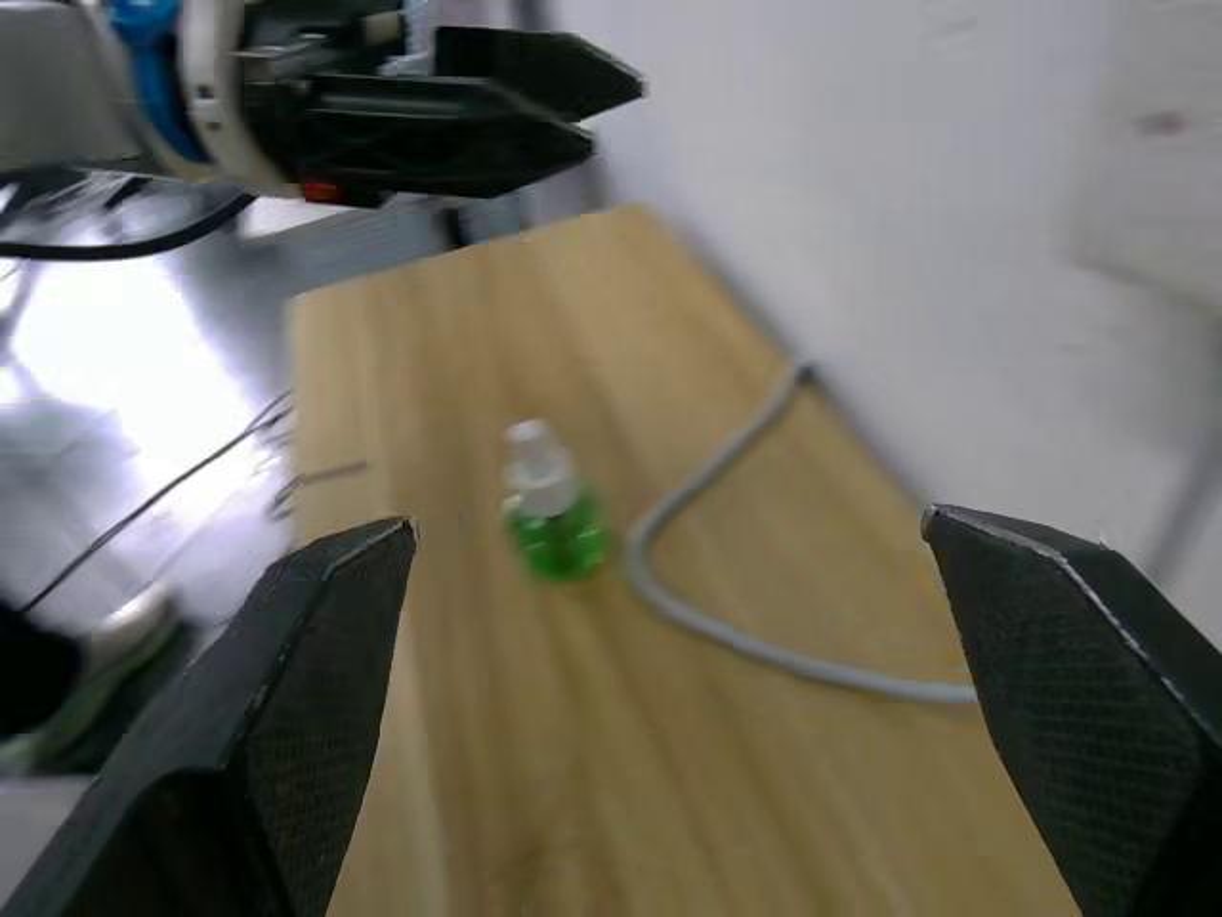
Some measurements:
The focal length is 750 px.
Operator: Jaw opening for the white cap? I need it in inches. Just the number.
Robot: 1
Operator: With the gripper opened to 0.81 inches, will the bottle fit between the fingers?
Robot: No
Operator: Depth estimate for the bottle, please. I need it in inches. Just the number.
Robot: 13
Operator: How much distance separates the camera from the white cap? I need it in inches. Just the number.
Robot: 12
